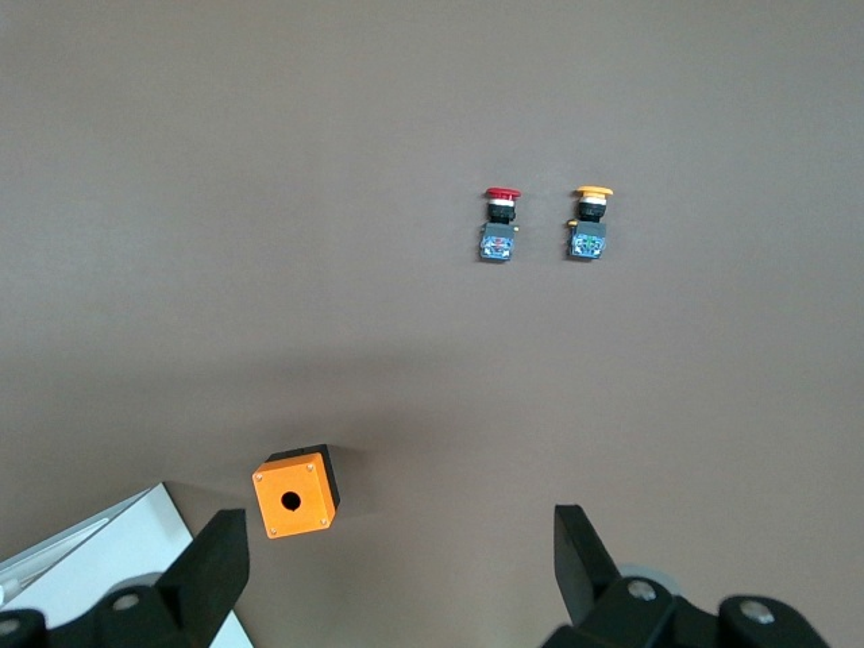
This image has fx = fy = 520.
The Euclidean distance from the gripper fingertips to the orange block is 45 centimetres.
